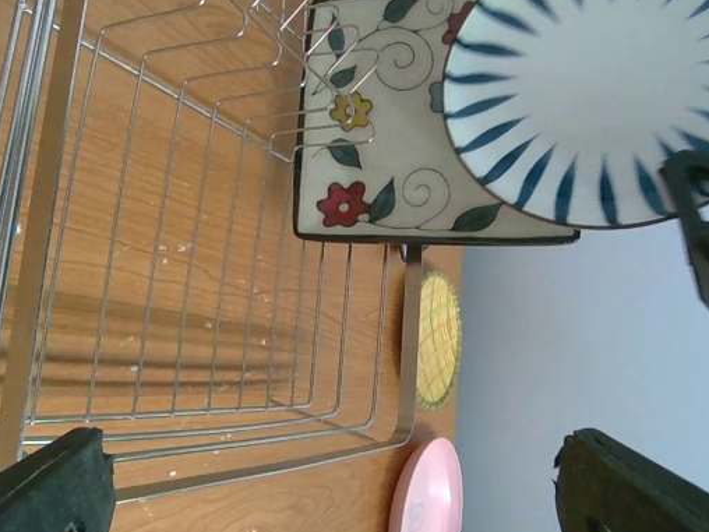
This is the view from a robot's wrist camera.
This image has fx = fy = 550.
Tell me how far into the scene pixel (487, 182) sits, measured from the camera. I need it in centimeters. 35.2 centimeters.
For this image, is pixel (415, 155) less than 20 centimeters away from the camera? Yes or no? No.
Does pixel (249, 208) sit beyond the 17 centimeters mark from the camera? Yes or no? Yes.
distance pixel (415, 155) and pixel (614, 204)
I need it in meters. 0.156 meters.
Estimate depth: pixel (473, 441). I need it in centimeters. 86.6 centimeters.
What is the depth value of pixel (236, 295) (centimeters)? 41.5 centimeters.
